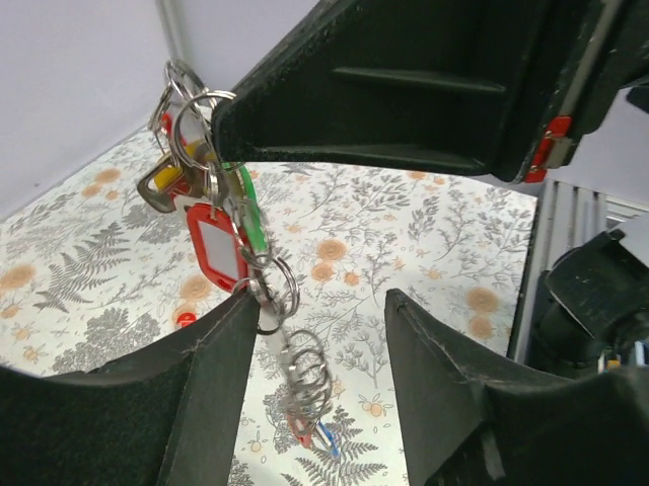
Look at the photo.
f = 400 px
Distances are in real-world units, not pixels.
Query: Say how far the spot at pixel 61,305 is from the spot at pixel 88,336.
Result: 6.7cm
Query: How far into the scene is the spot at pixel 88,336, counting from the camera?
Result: 44.8cm
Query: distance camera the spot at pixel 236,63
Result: 76.3cm
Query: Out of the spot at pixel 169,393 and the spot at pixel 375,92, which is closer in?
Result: the spot at pixel 169,393
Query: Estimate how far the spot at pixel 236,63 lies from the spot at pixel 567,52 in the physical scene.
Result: 77.5cm
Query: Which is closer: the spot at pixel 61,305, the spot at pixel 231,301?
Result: the spot at pixel 231,301
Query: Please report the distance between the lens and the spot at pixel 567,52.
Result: 9.4cm
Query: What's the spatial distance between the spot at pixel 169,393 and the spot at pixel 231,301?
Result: 6.0cm
